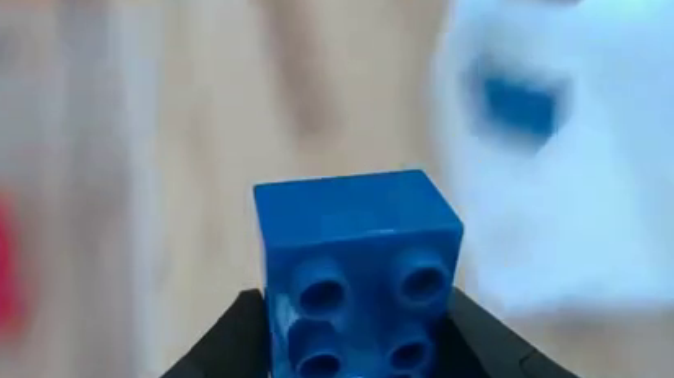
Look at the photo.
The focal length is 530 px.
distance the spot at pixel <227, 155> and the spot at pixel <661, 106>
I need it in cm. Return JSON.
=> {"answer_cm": 25.7}
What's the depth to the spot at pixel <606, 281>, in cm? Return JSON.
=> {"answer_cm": 30.4}
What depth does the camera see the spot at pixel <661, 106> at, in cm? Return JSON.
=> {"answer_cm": 33.6}
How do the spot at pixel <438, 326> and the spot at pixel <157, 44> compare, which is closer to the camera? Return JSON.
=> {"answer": "spot at pixel <438, 326>"}
